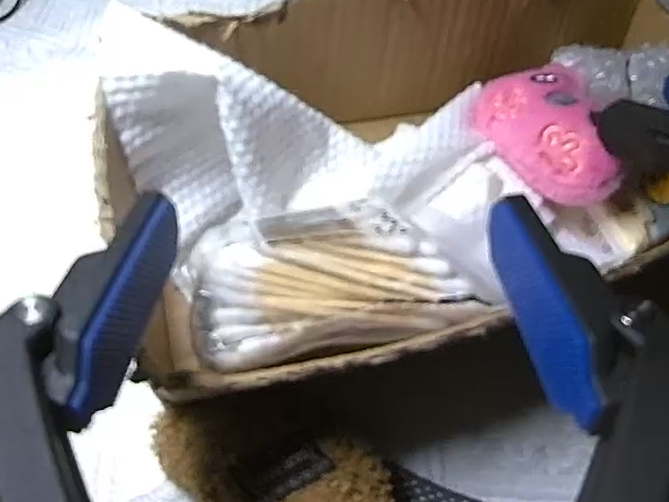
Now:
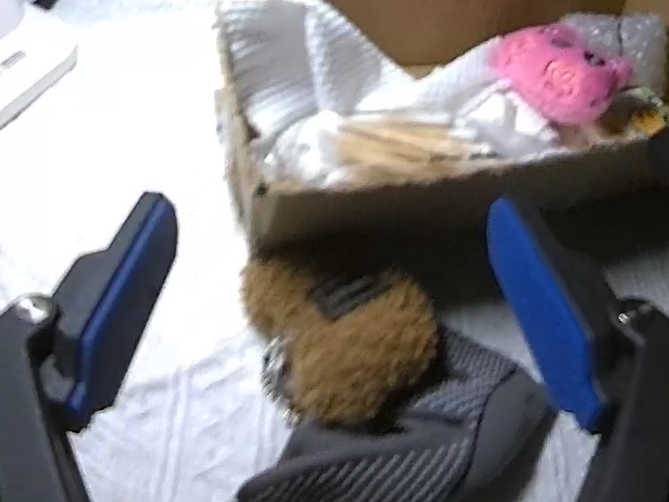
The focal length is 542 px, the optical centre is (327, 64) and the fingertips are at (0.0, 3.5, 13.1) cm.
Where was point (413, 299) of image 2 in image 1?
[363, 479]
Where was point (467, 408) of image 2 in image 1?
out of view
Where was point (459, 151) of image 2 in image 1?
[427, 290]
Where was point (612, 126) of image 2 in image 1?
[623, 202]
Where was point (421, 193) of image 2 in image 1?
[370, 364]
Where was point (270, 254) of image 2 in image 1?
[183, 411]
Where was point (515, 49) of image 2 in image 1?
[500, 103]
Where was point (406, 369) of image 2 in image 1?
out of view
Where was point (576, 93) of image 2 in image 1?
[581, 169]
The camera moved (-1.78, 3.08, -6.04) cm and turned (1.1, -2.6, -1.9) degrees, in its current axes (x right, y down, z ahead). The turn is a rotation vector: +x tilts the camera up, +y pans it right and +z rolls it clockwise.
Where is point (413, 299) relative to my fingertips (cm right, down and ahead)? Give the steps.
In image 1: (363, 479)
Lens distortion: too large to triangulate
Estimated depth ≈ 16.7 cm
Right of the camera ≈ 2.9 cm
Down from the camera ≈ 7.8 cm
Offset = (right, down, depth) - fingertips = (2.9, 7.8, 16.7) - (0.0, 3.5, 13.1) = (2.9, 4.3, 3.6) cm
Would the fingertips close on that exact spot? no
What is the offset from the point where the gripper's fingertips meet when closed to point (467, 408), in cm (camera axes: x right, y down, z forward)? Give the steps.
In image 1: out of view, so can't triangulate
Estimated depth ≈ 14.5 cm
Right of the camera ≈ 4.5 cm
Down from the camera ≈ 11.1 cm
Offset = (right, down, depth) - fingertips = (4.5, 11.1, 14.5) - (0.0, 3.5, 13.1) = (4.5, 7.6, 1.4) cm
Would the fingertips close on that exact spot? no
